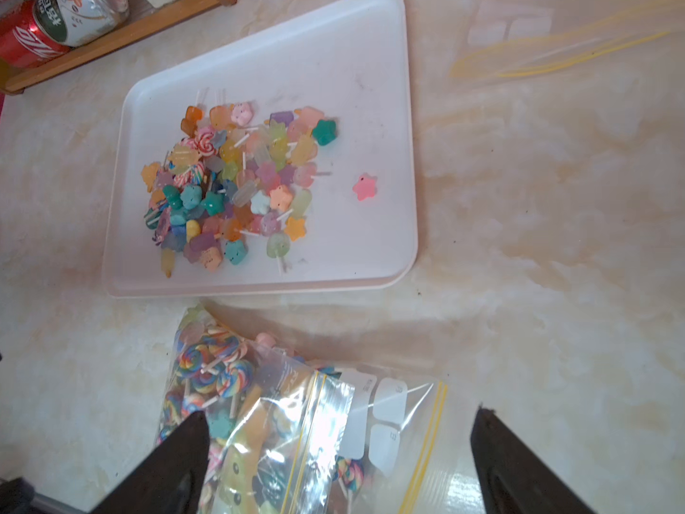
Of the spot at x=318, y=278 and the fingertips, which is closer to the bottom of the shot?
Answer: The fingertips
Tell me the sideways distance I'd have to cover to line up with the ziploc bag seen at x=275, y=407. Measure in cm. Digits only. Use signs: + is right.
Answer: -4.6
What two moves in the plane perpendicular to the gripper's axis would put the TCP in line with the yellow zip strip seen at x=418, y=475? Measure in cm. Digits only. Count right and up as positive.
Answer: 6.0, -15.9
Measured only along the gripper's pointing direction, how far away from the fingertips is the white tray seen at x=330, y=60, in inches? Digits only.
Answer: 12.4
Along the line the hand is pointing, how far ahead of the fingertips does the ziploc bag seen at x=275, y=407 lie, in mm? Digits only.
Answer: 99
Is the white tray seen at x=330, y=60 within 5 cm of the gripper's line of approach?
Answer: No
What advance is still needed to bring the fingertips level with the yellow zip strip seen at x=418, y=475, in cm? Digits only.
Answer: 8.1
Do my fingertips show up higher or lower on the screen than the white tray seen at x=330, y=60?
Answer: Lower
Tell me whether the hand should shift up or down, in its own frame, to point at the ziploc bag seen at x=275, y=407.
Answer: down
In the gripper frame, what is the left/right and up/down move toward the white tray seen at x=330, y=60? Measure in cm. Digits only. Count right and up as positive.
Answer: -0.9, 10.1
